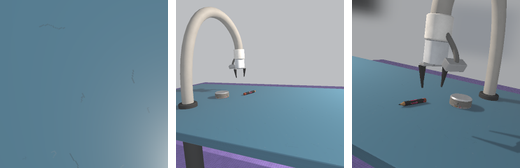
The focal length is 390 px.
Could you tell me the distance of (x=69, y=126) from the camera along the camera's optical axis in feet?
0.661

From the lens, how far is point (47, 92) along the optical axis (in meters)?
0.190

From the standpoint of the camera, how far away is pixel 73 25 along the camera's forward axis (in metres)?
0.176

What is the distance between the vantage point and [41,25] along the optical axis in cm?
17.3

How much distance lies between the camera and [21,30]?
173 millimetres

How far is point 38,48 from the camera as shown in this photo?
179 millimetres

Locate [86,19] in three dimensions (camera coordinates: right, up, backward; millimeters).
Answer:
(1, 29, -175)

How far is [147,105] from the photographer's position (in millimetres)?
202

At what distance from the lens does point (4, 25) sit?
171mm

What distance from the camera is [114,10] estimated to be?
175mm
